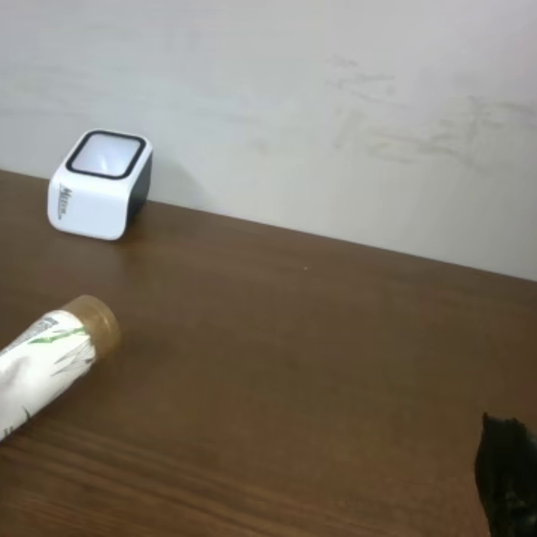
If you had to nudge the white tube out of the gripper's reach, which direction, right or left, in the camera frame would you nudge it?
left
A stop to keep the white tube from being dragged toward the gripper should go on which side of the white tube, left or right, in the camera's view?
right
